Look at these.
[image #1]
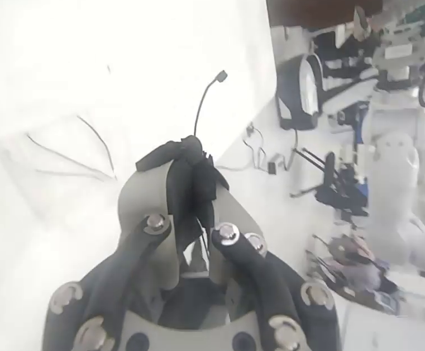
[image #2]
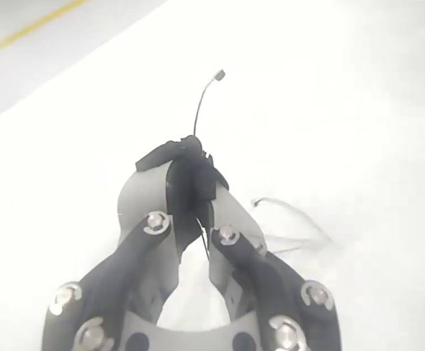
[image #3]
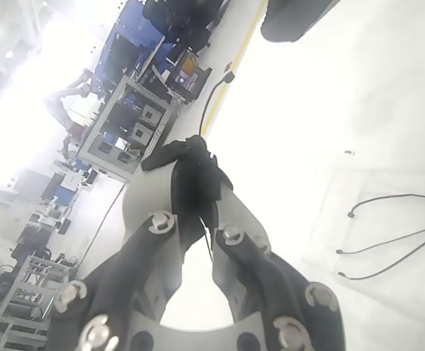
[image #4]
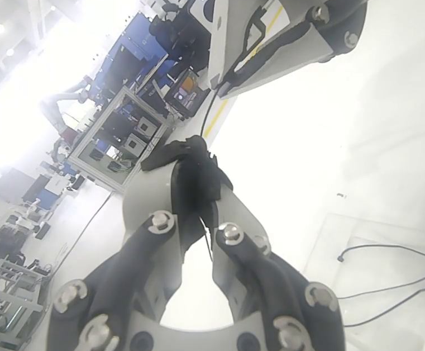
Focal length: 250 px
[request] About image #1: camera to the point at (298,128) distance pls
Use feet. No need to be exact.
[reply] About 9 feet.
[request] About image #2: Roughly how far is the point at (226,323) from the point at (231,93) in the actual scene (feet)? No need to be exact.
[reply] approx 1 foot
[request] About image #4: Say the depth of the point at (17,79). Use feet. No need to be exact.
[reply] Roughly 17 feet from the viewpoint.
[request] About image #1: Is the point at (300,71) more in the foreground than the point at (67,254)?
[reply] No.
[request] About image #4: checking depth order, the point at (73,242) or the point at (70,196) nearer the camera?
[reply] the point at (73,242)
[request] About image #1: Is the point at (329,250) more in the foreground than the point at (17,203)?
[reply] No.
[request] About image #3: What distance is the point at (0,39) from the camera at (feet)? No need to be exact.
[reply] About 16 feet from the camera.
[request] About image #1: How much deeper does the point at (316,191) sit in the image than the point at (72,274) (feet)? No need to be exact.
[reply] I'd say 10 feet.
